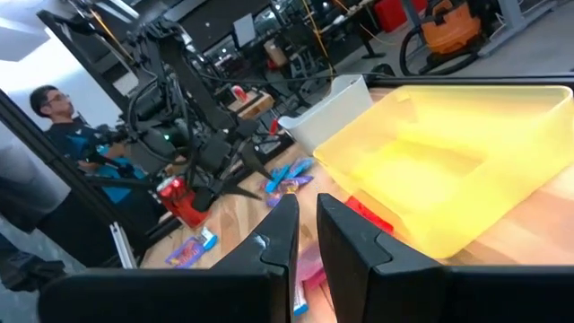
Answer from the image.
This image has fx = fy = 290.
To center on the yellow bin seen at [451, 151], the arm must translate right.
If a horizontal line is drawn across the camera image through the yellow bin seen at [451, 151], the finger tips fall below it.
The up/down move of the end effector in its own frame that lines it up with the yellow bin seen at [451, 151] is 2.5 inches down.
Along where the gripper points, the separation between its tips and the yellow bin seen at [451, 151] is 10.1 inches.
